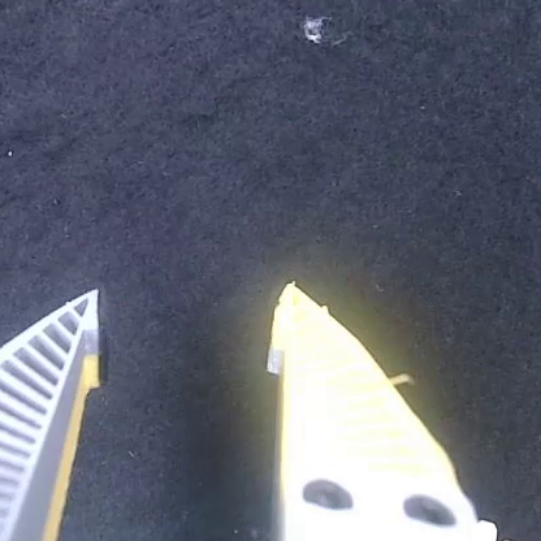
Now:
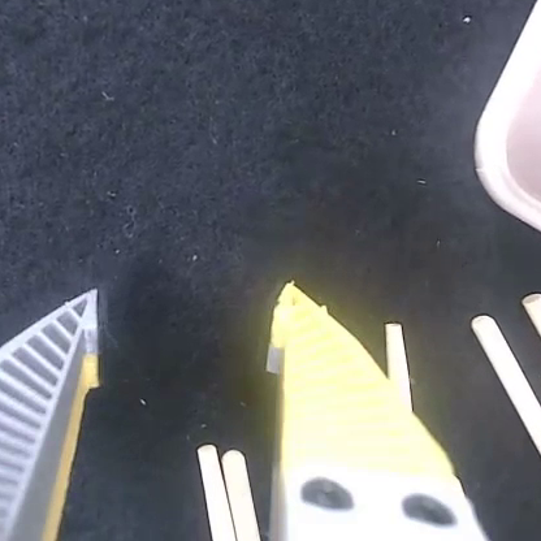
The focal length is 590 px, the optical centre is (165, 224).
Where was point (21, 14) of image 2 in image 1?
[330, 208]
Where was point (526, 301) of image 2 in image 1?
out of view
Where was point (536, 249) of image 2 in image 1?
out of view
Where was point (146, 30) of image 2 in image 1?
[417, 239]
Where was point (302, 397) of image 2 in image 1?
on the gripper
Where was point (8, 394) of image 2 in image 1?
on the gripper
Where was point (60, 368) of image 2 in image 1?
on the gripper
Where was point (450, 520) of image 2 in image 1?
on the gripper
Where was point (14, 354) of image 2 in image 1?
on the gripper
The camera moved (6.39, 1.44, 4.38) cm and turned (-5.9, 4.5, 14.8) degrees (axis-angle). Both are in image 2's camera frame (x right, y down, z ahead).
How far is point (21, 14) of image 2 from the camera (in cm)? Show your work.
Match in image 1: (330, 208)
Lens distortion: small
With the camera's turn undone = (330, 208) rotated by (5.9, -4.5, -14.8) degrees = (266, 113)
Disparity in x = 266 - 21 = 245 px
Pixels from centre = 266 - 165 = 101 px
Depth = (focal length · move right - pixels from centre · move ahead) / disparity = (590 · 6.39 - 101 · 4.38) / 245 = (3770.1 - 442.38) / 245 = 3327.72 / 245 = 13.6 cm
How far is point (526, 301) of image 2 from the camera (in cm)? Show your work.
Match in image 1: out of view, so can't triangulate
Depth ≈ 15.8 cm
